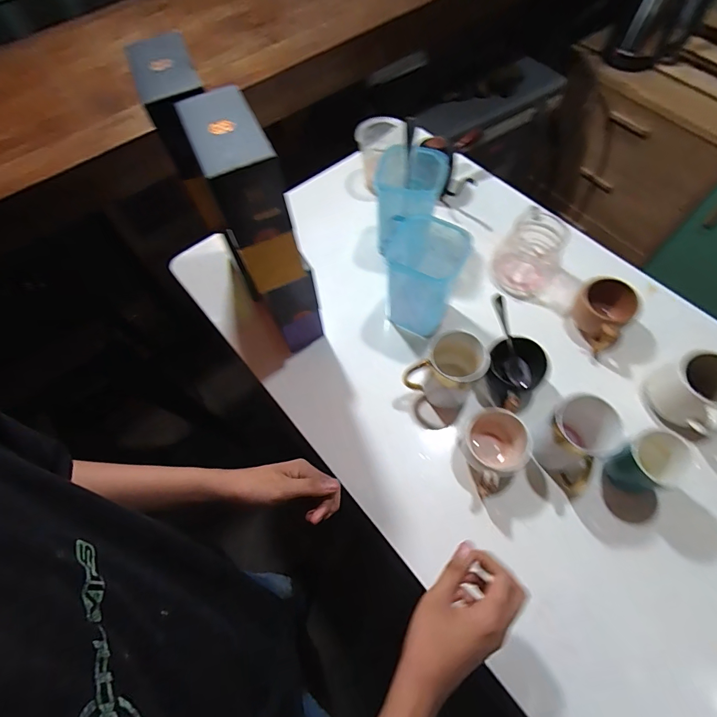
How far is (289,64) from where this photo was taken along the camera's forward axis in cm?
67.5

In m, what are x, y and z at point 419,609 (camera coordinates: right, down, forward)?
(0.054, 0.224, 0.356)

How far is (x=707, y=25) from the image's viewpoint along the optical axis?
3.503 feet

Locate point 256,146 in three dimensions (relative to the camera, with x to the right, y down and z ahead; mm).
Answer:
(-87, -179, 337)

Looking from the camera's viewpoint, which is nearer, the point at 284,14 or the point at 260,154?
the point at 260,154

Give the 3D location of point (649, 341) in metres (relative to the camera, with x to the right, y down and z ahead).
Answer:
(0.428, -0.024, 0.587)

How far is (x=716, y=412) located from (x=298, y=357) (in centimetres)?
54.0

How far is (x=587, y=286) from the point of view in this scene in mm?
595

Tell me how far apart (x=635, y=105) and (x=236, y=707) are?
5.118ft

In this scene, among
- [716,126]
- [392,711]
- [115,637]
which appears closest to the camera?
[115,637]

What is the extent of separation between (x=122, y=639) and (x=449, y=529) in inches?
13.79

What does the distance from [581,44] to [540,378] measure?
1237 millimetres

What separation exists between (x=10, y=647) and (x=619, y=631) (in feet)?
1.80

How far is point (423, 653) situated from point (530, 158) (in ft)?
4.34

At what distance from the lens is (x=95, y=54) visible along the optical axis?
2.389 ft

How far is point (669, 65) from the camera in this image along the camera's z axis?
1112 millimetres

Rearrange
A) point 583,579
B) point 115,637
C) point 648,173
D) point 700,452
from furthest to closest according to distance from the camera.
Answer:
point 648,173 > point 700,452 > point 583,579 > point 115,637

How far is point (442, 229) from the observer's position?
0.54 m

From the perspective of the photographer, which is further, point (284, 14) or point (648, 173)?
point (648, 173)

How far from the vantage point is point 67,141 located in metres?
0.61

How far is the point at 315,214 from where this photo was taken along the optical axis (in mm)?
780

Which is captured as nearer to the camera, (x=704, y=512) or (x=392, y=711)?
(x=392, y=711)

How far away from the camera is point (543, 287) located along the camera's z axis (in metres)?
0.65
